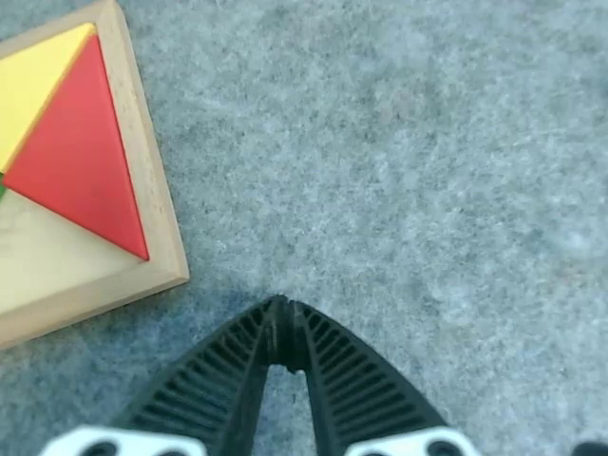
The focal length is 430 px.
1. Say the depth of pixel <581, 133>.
141 millimetres
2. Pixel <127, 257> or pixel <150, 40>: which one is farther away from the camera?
pixel <150, 40>
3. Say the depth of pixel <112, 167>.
152 millimetres
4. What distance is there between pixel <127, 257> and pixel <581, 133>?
158 millimetres
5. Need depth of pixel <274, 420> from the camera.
136 millimetres
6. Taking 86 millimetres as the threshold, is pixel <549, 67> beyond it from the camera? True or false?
true
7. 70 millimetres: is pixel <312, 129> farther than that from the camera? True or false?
true
